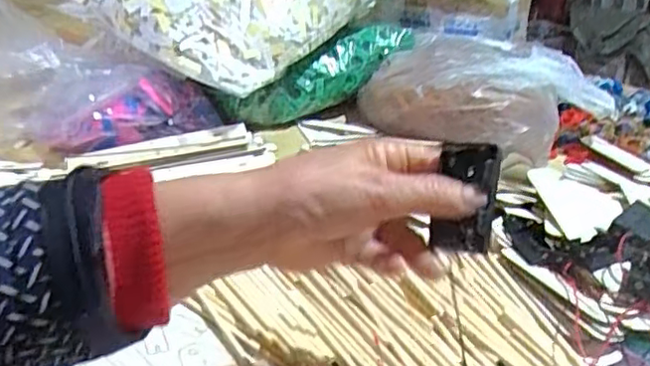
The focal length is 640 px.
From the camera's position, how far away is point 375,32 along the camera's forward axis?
882 millimetres

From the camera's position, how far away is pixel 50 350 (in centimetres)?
30.5

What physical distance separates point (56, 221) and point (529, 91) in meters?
0.60

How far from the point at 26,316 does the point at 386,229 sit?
186 millimetres

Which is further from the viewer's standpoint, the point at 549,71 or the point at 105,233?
the point at 549,71

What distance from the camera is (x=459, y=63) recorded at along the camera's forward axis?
2.560 feet

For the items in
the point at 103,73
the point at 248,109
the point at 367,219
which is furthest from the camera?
the point at 248,109

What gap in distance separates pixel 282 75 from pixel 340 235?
50.0 centimetres

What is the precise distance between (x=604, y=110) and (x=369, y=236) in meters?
0.61

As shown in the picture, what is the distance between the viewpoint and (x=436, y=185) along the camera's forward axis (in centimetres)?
32.9

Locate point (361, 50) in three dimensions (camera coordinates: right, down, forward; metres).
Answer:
(0.049, -0.180, 0.869)

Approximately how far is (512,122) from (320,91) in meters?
0.24

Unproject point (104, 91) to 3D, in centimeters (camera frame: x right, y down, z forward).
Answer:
(-23.7, -9.8, 69.0)

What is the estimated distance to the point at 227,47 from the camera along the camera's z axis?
2.386 feet

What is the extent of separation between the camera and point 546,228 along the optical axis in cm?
56.6

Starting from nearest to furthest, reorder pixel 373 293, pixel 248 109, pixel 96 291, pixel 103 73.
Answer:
pixel 96 291, pixel 373 293, pixel 103 73, pixel 248 109

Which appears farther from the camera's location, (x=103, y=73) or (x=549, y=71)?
(x=549, y=71)

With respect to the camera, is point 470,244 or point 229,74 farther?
point 229,74

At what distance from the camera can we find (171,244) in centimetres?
31.6

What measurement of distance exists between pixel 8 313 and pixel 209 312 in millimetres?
205

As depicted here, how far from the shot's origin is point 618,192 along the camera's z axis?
611 millimetres

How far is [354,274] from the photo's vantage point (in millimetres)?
499

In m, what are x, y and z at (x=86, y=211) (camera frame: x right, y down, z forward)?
(-0.111, 0.013, 0.299)
